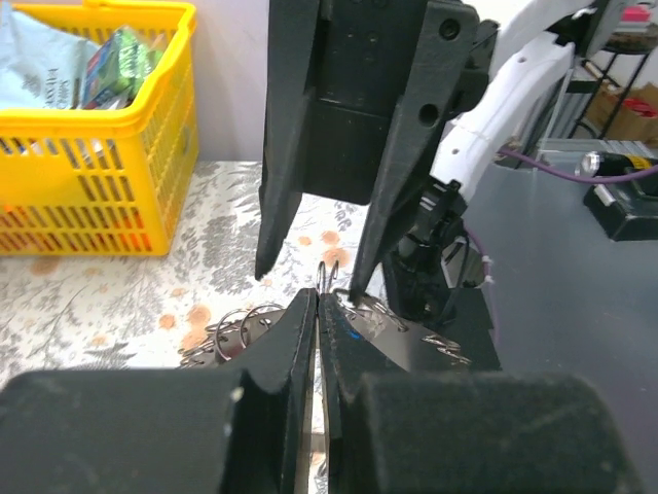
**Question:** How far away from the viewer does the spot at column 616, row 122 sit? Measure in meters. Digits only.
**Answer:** 2.131

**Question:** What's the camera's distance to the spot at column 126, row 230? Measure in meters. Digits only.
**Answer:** 0.511

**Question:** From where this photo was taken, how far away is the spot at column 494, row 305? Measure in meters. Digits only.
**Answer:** 0.537

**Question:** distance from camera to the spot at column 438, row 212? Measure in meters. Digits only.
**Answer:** 0.460

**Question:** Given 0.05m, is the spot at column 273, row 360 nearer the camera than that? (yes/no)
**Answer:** no

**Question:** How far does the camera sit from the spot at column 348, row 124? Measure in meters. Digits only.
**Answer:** 0.194

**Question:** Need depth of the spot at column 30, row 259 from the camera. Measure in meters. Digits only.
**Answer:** 0.559

